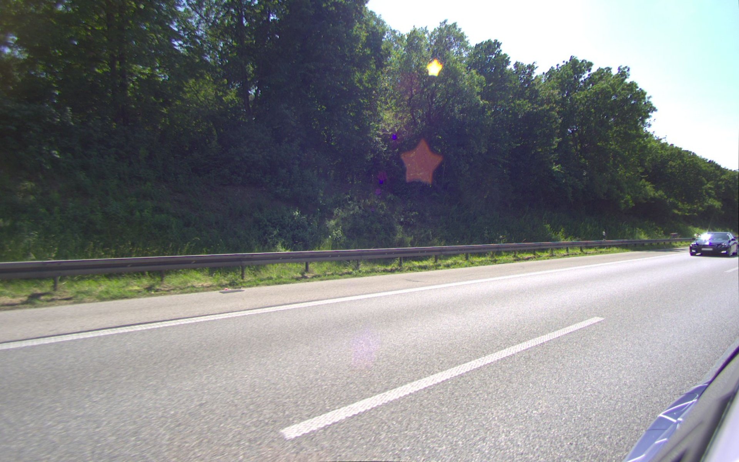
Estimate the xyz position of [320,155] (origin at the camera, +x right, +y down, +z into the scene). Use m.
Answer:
(-2.49, -3.88, 21.73)

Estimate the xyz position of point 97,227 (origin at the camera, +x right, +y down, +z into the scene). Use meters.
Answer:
(-8.27, 0.02, 11.81)

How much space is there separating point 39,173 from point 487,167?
26.6 meters

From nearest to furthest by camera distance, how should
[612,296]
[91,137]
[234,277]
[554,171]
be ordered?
[612,296], [234,277], [91,137], [554,171]

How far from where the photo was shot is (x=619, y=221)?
40351 millimetres

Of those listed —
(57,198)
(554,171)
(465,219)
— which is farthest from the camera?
(554,171)

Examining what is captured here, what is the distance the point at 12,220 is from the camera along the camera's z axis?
11.2 metres

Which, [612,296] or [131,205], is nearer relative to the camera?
[612,296]

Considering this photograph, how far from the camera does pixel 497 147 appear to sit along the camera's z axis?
28.6 metres

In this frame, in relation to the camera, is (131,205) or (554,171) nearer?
(131,205)

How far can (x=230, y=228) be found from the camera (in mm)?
14942

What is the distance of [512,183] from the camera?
31.3 metres

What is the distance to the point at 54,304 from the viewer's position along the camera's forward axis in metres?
7.31

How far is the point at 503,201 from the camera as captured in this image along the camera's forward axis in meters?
33.3

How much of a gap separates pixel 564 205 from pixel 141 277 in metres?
36.9

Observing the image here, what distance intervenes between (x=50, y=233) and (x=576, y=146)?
155ft

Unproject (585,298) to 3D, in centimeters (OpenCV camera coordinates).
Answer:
(472, 147, 817)

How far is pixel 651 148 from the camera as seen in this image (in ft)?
134

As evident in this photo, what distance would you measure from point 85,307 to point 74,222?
618 cm

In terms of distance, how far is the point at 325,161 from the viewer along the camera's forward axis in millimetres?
21352

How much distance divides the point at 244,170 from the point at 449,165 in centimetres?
1564

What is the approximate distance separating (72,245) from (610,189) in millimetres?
45239

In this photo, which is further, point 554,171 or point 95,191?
point 554,171
